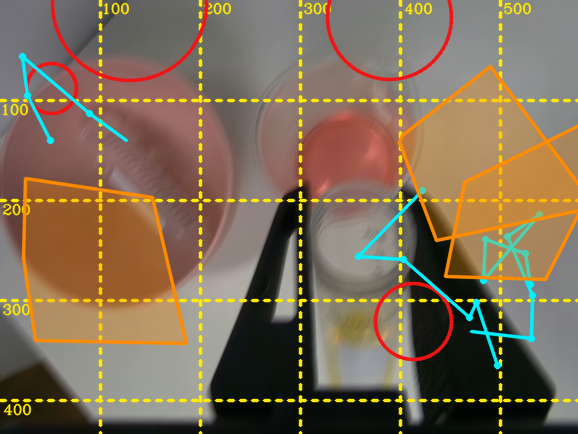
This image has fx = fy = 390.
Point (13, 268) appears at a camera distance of 0.35m.
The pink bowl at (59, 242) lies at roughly 0.27m from the camera.
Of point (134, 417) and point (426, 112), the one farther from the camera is point (134, 417).
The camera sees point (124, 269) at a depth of 0.28m.
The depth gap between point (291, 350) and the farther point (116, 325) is 0.25m.
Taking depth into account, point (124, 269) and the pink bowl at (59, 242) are 0.04m apart.
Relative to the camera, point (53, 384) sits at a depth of 1.28m.
